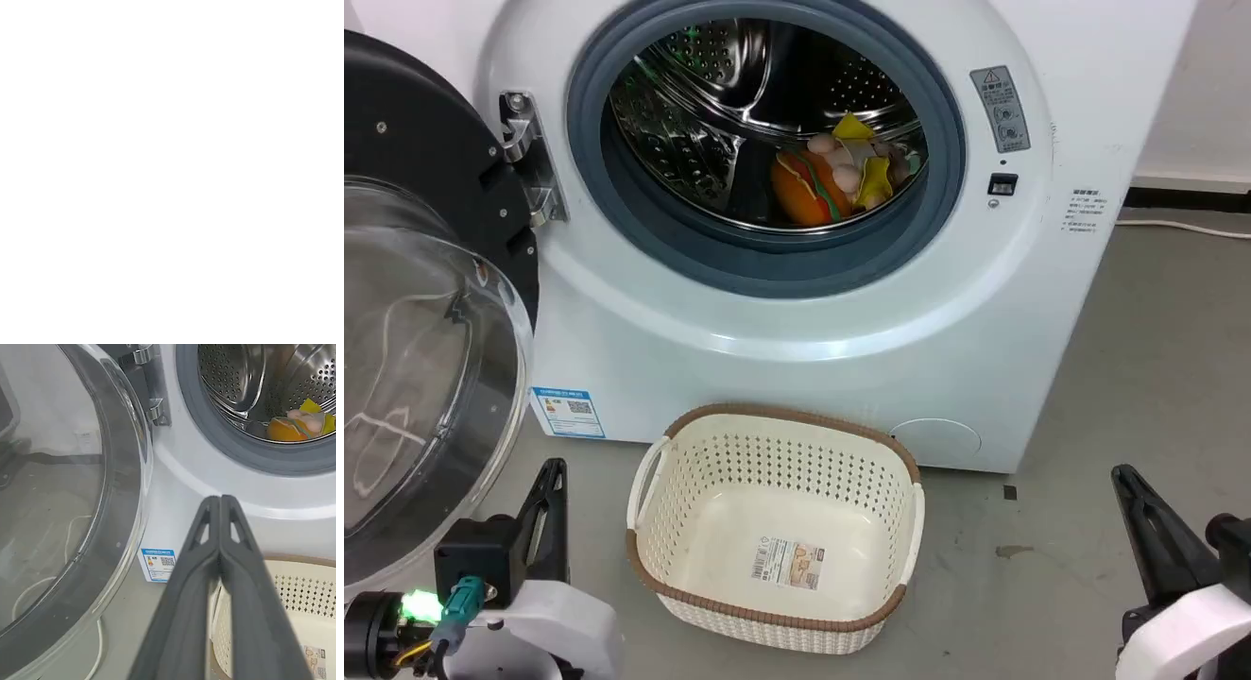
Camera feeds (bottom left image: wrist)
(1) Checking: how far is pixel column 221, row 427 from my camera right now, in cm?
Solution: 43.4 cm
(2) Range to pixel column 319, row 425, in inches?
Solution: 23.1 in
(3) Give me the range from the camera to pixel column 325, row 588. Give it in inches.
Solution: 21.0 in
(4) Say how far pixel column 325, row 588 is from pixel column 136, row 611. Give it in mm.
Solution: 402 mm
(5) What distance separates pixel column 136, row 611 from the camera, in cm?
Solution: 69.4 cm
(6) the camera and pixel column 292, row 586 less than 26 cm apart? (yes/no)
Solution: no
